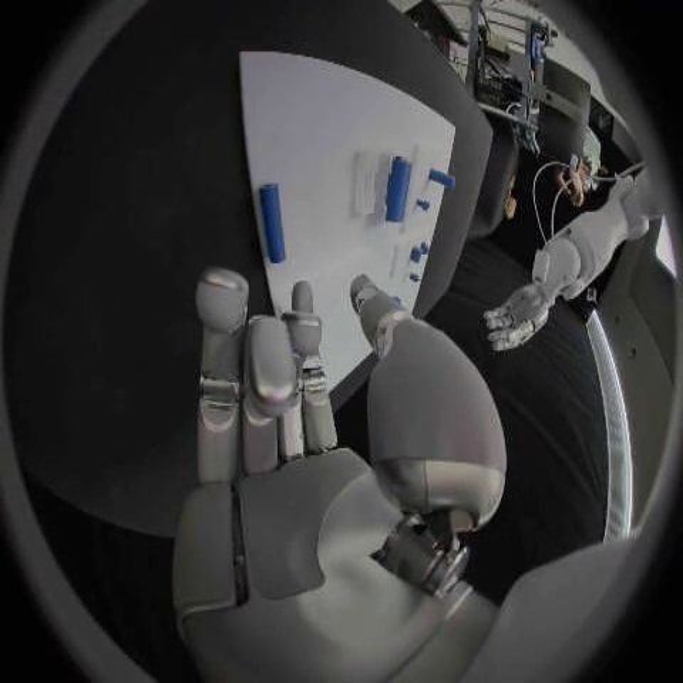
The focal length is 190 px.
Input: the spot at pixel 191,339 vs the spot at pixel 339,226, which is further away
Answer in a sentence.
Output: The more distant is the spot at pixel 339,226.
Input: Is the spot at pixel 441,187 more distant from the camera than 0.21 m? Reply YES or NO.
Output: YES
Input: What distance separates the spot at pixel 369,138 from the camera? Tell me briefly.
Output: Maybe 0.154 m.
Input: the depth at the spot at pixel 179,460? Tell me briefly.
Output: 0.183 m, roughly.
Input: depth check: the spot at pixel 308,225 vs the spot at pixel 444,197, which is farther
Answer in a sentence.
Output: It's the spot at pixel 444,197.
Input: How far is the spot at pixel 369,138 to the spot at pixel 339,226? Answer in a sentence.
Output: That's roughly 0.085 m.
